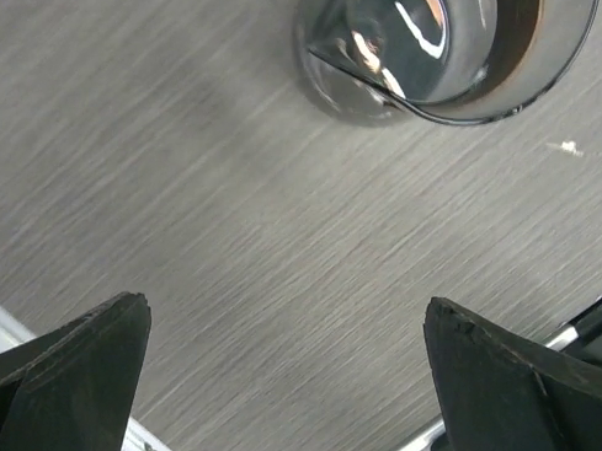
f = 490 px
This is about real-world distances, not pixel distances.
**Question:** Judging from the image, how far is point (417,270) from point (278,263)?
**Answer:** About 8.6 centimetres, straight-line.

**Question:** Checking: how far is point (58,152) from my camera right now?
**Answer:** The camera is 26.5 centimetres from point (58,152).

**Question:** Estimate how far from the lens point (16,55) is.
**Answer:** I'd estimate 25.1 centimetres.

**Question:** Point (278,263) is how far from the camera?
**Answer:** Approximately 29.0 centimetres.

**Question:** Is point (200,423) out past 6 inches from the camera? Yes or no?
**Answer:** yes

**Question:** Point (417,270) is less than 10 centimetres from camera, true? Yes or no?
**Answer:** no

